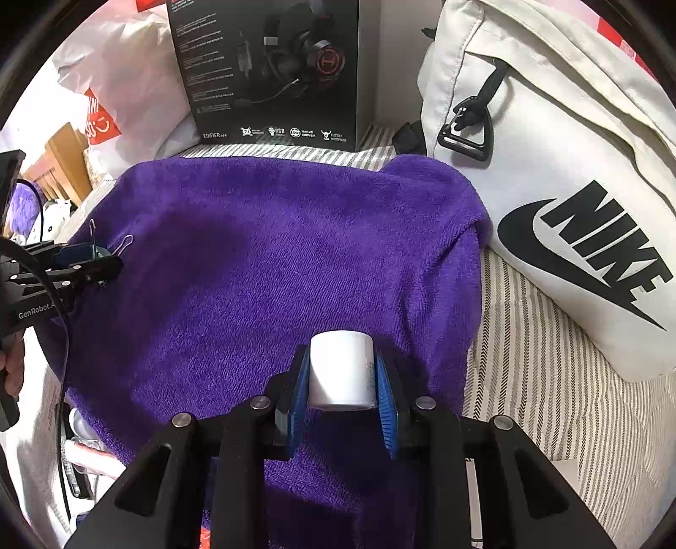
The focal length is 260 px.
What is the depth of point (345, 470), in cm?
9.7
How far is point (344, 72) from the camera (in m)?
0.168
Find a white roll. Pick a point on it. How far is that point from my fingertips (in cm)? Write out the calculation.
Where the fingertips would meet: at (345, 358), depth: about 12.9 cm
White roll: at (341, 357), depth: about 10.0 cm
Ahead = object depth - fingertip depth = 10.0 - 12.9 = -2.9 cm
Right of the fingertips: about -0.2 cm
Down from the fingertips: about -0.9 cm
Total distance = sqrt(ahead^2 + right^2 + down^2) = sqrt((-2.9)^2 + (-0.2)^2 + (-0.9)^2) = 3.0 cm
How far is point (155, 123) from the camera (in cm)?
20.7
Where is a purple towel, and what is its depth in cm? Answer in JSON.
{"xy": [247, 258], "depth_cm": 16.2}
